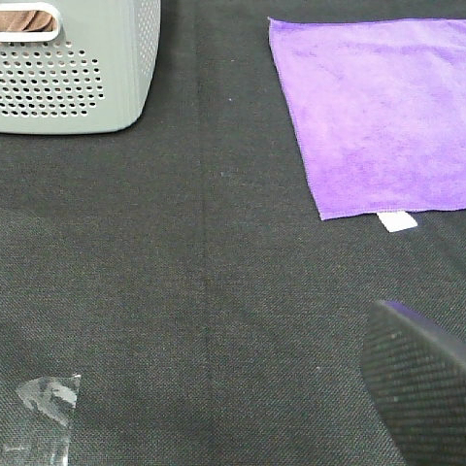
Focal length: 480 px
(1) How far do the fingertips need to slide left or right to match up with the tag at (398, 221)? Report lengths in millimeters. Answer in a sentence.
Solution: Seen from the wrist camera, the tag at (398, 221) is offset from the fingertips by 186mm right.
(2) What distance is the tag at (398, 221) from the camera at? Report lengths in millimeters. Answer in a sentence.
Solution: From the viewpoint of this photo, the tag at (398, 221) is 394mm away.
